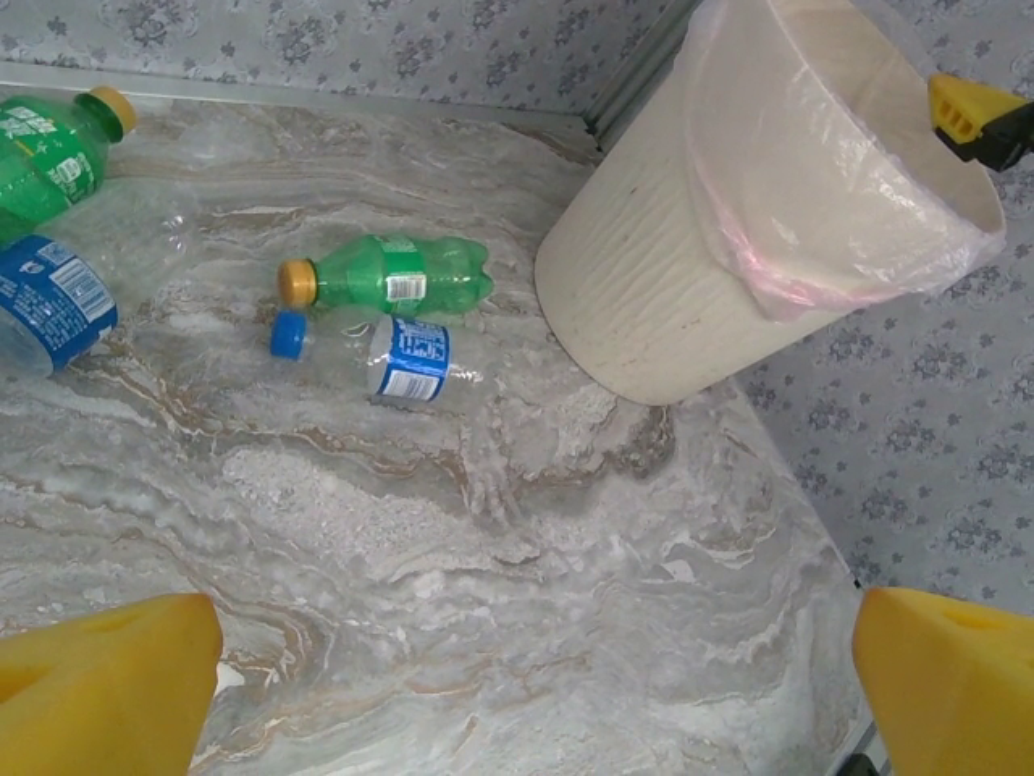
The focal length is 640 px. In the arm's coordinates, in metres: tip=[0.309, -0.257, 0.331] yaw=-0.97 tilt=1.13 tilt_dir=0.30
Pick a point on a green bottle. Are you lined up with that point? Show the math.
Green bottle: at (393, 274)
Going straight down, the gripper lands at: (201, 759)
Error right in the image ≈ 0.037 m
Error up in the image ≈ 0.295 m
Image right, in the arm's axes = (cos(yaw), sin(yaw)) = (cos(-0.97), sin(-0.97)) = (0.565, -0.825)
Image up, in the arm's axes = (-sin(yaw), cos(yaw)) = (0.825, 0.565)
Move = error right · image right + error up · image up = 0.037 · (0.565, -0.825) + 0.295 · (0.825, 0.565) = (0.264, 0.136) m
Goal = tip + move = (0.309, -0.257) + (0.264, 0.136) = (0.573, -0.121) m
Length of the move = √(0.264² + 0.136²) = 0.297 m
Lined up (within 0.02 m)? 0.297 ≥ 0.02, so no
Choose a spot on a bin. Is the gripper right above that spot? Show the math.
Bin: at (781, 193)
Going straight down, the gripper lands at: (201, 759)
Error right in the image ≈ 0.219 m
Error up in the image ≈ 0.301 m
Image right, in the arm's axes = (cos(yaw), sin(yaw)) = (cos(-0.97), sin(-0.97)) = (0.565, -0.825)
Image up, in the arm's axes = (-sin(yaw), cos(yaw)) = (0.825, 0.565)
Move = error right · image right + error up · image up = 0.219 · (0.565, -0.825) + 0.301 · (0.825, 0.565) = (0.372, -0.011) m
Goal = tip + move = (0.309, -0.257) + (0.372, -0.011) = (0.681, -0.268) m
Length of the move = √(0.372² + (-0.011)²) = 0.372 m
Lined up (within 0.02 m)? 0.372 ≥ 0.02, so no
